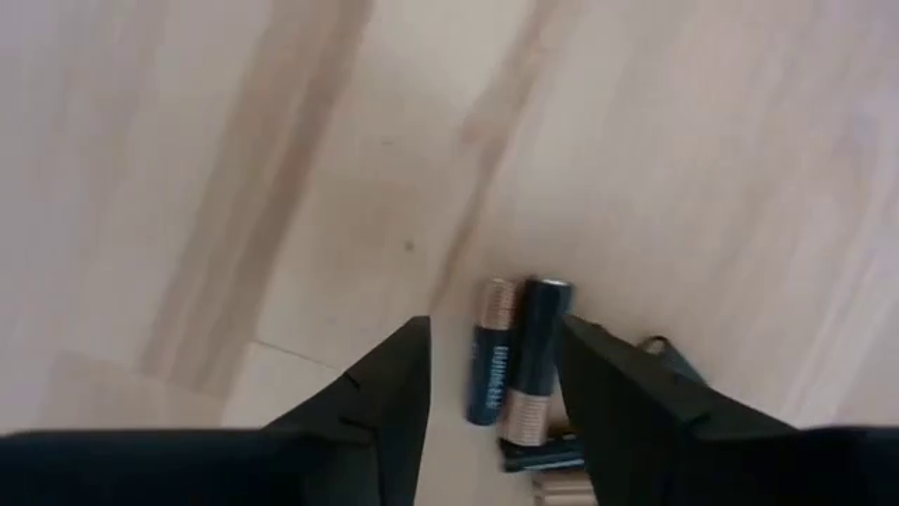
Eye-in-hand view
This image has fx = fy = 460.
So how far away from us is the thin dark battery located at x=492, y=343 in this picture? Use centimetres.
Roughly 13.1 centimetres.
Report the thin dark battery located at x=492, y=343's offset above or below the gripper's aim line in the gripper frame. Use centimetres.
Should be 1.4 centimetres down.
